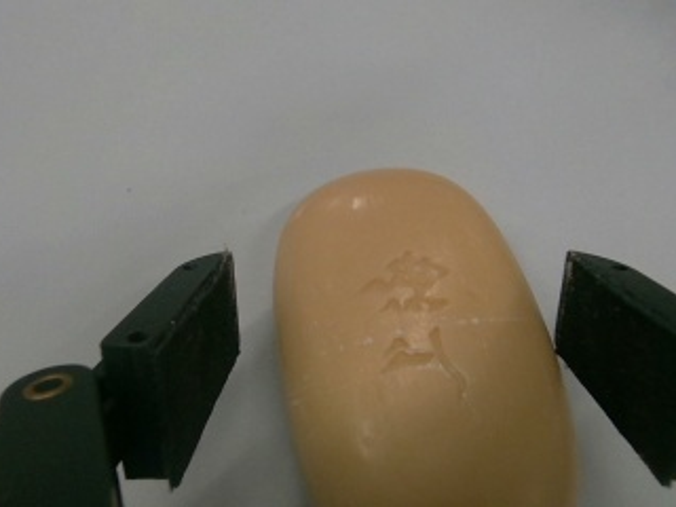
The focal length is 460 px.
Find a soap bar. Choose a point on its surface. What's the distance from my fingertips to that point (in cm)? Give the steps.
Where the fingertips would meet: pixel (387, 284), depth ≈ 11.4 cm
Soap bar: pixel (425, 385), depth ≈ 8.8 cm
Forward = object depth - fingertip depth = 8.8 - 11.4 = -2.6 cm
Right of the fingertips ≈ 0.5 cm
Down from the fingertips ≈ 1.8 cm
Total distance = sqrt(forward^2 + right^2 + down^2) = sqrt((-2.6)^2 + 0.5^2 + 1.8^2) = 3.2 cm
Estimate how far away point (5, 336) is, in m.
0.117
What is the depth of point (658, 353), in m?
0.069
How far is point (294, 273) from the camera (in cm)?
10.7
